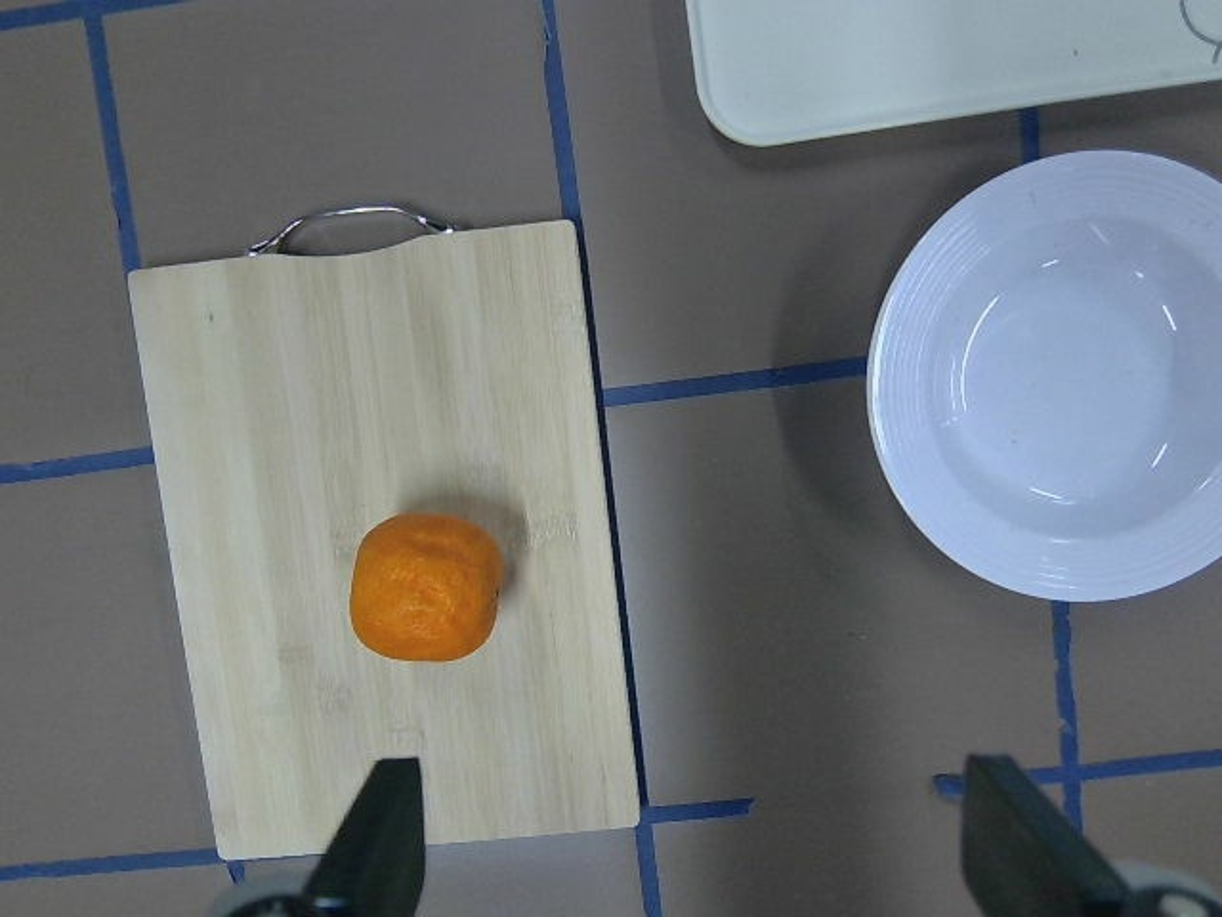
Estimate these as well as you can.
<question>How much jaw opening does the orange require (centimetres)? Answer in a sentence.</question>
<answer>The breadth of the orange is about 6.8 centimetres.</answer>
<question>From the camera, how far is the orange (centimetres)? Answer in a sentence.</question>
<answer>The orange has a depth from the camera of 41.6 centimetres.</answer>
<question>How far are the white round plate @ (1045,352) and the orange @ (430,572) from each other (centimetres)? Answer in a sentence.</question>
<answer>Between the white round plate @ (1045,352) and the orange @ (430,572), the distance is 33.4 centimetres.</answer>
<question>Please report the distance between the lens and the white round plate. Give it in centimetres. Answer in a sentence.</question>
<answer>By my estimate, the white round plate is 46.4 centimetres from the camera.</answer>
